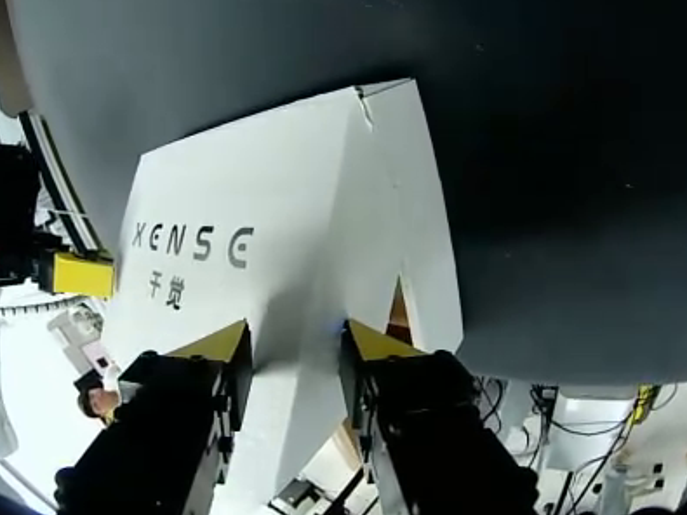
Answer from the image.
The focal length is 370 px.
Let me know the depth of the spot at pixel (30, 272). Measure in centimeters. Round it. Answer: 19
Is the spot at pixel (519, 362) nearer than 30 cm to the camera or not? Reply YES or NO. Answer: YES.
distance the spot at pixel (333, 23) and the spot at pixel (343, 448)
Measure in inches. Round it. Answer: 59
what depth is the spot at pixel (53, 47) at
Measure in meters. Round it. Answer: 0.34
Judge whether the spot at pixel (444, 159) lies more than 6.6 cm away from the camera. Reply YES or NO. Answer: YES.
